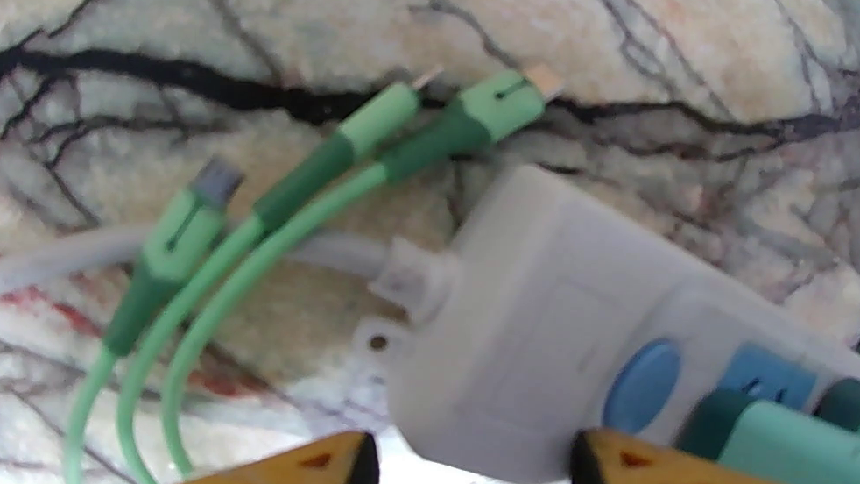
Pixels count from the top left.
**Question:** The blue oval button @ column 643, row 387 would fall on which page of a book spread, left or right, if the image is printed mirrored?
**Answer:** left

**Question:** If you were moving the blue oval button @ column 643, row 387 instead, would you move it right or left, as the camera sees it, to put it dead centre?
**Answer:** left

